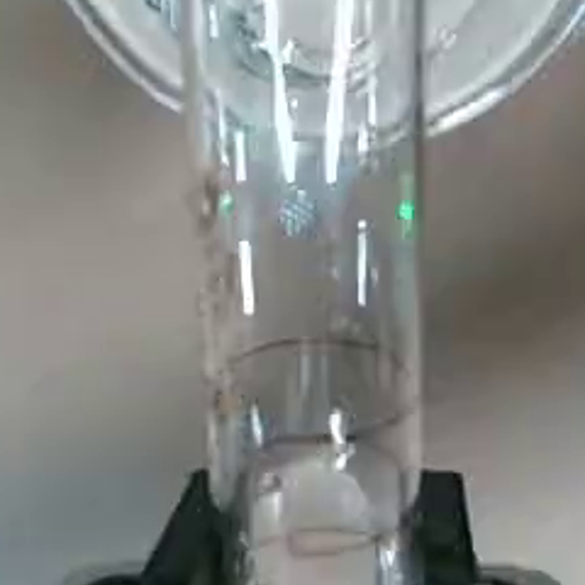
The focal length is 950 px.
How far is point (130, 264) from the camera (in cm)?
39.9
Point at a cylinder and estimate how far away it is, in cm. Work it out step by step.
Pixel: (301, 344)
Edge pixels: (205, 355), (420, 355)
Size in pixels = 420 - 205 = 215 px
True size ≈ 3.0 cm
Depth = focal length · true size / size in pixels = 950 · 3.0 / 215 = 13.3 cm
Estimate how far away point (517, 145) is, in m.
0.40
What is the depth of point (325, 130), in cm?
12.3
